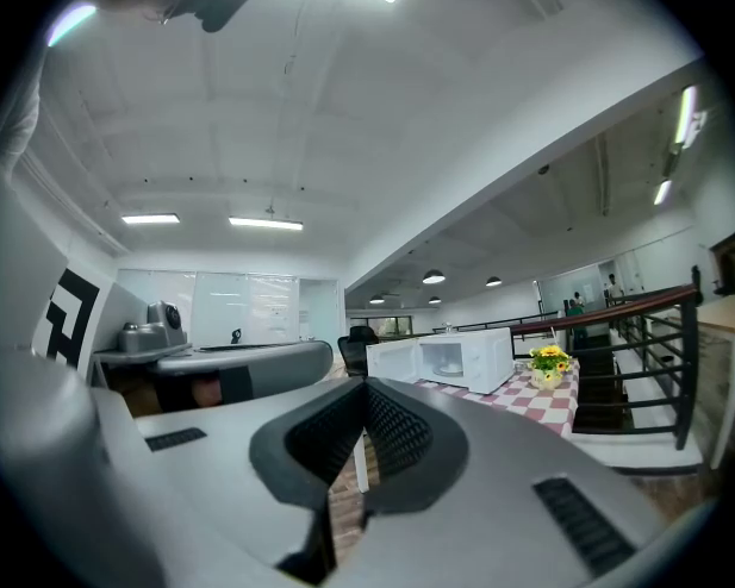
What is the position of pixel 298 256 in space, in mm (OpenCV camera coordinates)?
(-1562, -848, 3862)

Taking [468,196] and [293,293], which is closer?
[468,196]

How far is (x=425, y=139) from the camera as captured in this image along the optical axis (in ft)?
5.831

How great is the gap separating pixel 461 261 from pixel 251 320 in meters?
5.994

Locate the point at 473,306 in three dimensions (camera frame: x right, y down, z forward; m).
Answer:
(3.792, 0.452, 5.868)

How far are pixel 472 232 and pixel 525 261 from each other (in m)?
2.157

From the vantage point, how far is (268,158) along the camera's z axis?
7.421 feet

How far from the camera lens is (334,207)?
3440 millimetres

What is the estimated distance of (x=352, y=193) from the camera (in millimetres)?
3265

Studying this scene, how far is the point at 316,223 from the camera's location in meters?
3.800

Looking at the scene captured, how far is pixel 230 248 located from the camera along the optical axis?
10.816 ft

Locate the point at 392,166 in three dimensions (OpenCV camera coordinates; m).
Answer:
(0.391, -2.015, 2.455)

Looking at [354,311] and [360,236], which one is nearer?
[360,236]

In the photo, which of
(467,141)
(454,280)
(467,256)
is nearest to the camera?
(467,141)

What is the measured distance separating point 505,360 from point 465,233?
13.512 feet

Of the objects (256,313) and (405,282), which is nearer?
(256,313)

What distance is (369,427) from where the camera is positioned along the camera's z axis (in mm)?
96

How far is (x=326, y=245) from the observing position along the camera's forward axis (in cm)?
413.9

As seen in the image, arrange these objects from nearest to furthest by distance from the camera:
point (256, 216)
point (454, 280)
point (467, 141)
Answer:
point (467, 141)
point (256, 216)
point (454, 280)

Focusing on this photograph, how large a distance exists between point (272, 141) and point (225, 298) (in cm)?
298.7

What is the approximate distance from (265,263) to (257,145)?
229.3cm

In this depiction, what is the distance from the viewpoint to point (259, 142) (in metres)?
1.944

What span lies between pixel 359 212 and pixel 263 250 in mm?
2248
